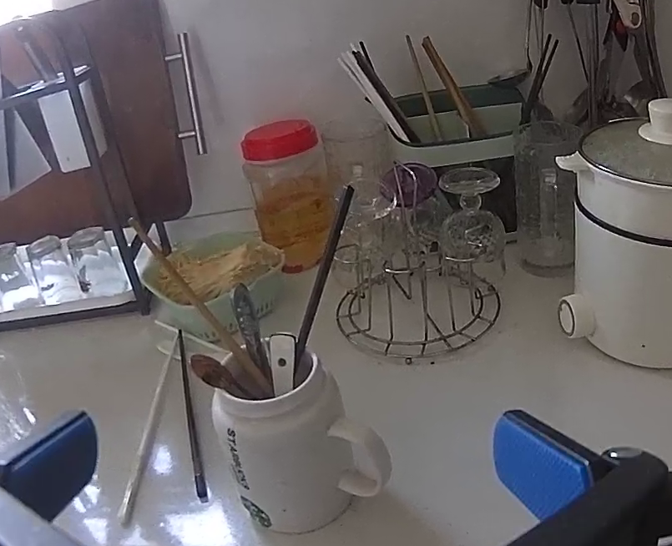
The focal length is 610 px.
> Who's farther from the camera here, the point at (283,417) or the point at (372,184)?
the point at (372,184)
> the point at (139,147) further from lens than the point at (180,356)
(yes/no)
yes
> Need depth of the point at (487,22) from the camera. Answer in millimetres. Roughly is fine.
708 mm
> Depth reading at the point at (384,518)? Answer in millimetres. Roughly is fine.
418 mm
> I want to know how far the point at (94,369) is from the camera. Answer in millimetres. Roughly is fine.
633 mm
